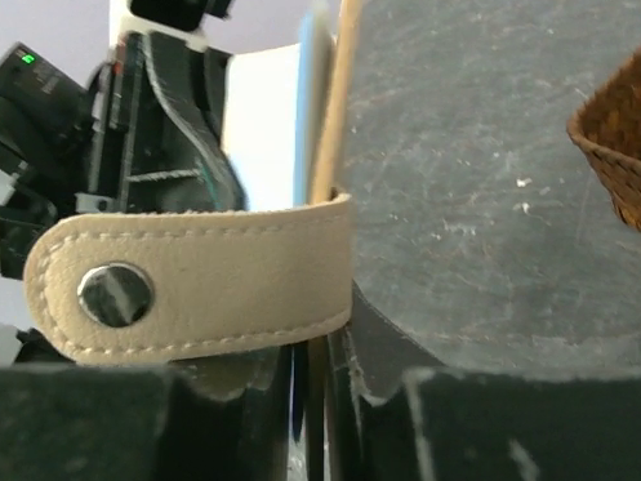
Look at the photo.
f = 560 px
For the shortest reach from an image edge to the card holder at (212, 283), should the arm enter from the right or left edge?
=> Left.
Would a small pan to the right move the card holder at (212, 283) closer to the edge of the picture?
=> Yes.
